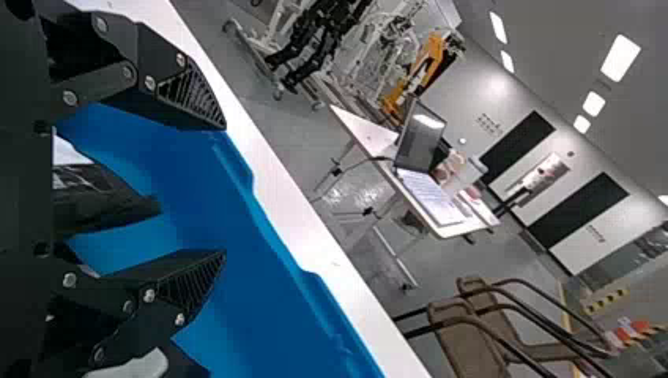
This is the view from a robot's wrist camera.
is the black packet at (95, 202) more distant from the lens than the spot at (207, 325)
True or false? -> false
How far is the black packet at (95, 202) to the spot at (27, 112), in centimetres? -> approximately 10.2cm
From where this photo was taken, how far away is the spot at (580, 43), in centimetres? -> approximately 458.7cm
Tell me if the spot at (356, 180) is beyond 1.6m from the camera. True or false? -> true
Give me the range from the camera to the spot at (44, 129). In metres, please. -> approximately 0.086m
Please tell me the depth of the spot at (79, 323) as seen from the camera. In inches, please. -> approximately 4.1in
